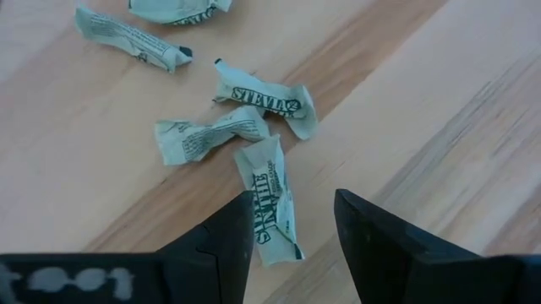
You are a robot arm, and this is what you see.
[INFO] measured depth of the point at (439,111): 0.14 m
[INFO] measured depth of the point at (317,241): 0.13 m
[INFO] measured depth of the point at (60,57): 0.14 m
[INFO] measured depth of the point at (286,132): 0.14 m
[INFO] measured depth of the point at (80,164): 0.14 m
